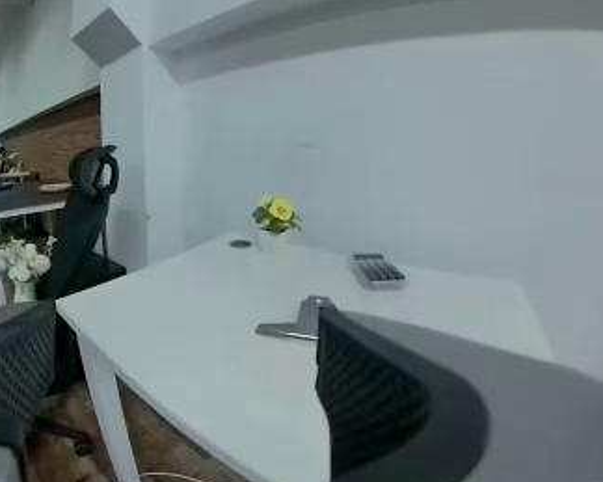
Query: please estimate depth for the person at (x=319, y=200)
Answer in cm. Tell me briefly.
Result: I'd need a view that shows the person, and this one doesn't.
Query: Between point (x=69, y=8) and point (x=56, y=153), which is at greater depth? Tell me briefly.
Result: Probably point (x=56, y=153).
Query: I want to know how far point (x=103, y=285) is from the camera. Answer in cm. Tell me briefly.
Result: Somewhere near 51 centimeters.
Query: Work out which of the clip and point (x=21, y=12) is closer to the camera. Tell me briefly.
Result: The clip, it seems.
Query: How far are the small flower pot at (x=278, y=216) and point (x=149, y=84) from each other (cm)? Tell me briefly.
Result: Somewhere around 78 centimeters.
